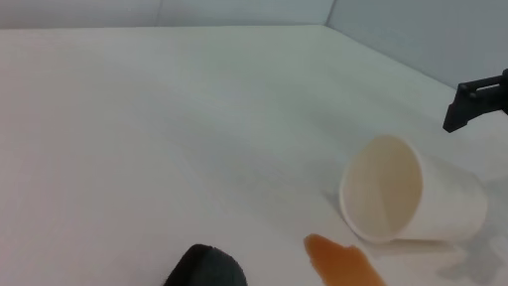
**Question:** What's the grasp width for the tipped white cup at (409, 193)?
**Answer:** 6.3 cm

**Question:** Report the longest visible dimension of the tipped white cup at (409, 193).
**Answer:** 10.5 cm

**Question:** What's the depth of the tipped white cup at (409, 193) in this frame?
**Answer:** 39.9 cm

